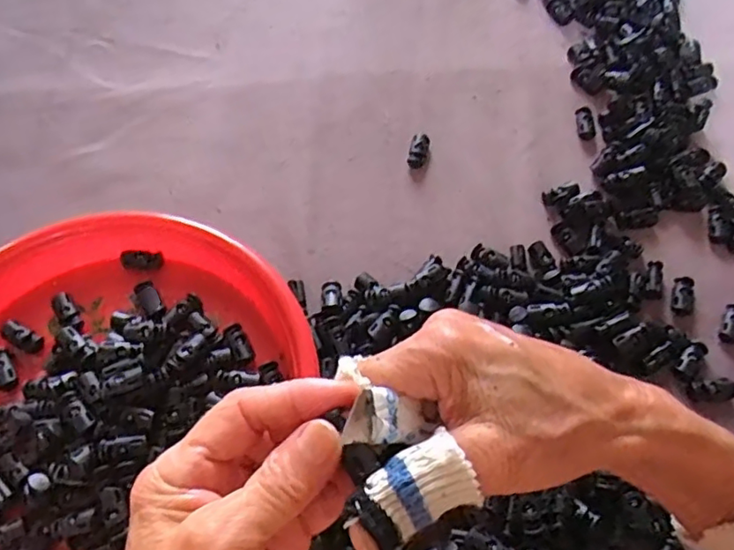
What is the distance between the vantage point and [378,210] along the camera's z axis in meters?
0.437

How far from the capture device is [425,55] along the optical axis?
0.505m

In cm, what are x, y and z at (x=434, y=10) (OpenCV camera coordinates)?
(6.2, -24.4, 53.6)

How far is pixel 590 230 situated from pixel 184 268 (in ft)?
0.956

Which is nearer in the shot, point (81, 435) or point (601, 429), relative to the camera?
point (601, 429)

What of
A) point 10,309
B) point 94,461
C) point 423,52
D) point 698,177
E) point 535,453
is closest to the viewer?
point 535,453

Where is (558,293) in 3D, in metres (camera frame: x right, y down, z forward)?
(0.127, 0.012, 0.384)

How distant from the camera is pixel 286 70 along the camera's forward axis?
1.610 feet

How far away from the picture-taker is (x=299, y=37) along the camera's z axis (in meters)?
0.509

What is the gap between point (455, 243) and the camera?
1.386ft

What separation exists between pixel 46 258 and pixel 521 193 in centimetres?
34.2

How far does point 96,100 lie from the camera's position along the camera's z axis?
47.6 centimetres

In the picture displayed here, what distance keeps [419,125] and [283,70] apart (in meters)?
0.126

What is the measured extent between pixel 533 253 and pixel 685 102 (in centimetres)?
20.0

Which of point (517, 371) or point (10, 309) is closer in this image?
point (517, 371)

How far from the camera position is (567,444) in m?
0.198

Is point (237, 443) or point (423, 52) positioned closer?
point (237, 443)

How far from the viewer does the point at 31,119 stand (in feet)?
1.520

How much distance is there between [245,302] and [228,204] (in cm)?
8.3

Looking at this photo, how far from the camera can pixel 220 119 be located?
0.469m

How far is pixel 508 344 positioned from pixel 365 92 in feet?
1.066

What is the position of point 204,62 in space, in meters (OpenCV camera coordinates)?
(-0.140, -0.183, 0.500)

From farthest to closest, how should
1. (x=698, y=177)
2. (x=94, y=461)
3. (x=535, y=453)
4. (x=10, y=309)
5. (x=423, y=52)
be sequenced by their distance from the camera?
(x=423, y=52) > (x=698, y=177) > (x=10, y=309) > (x=94, y=461) > (x=535, y=453)
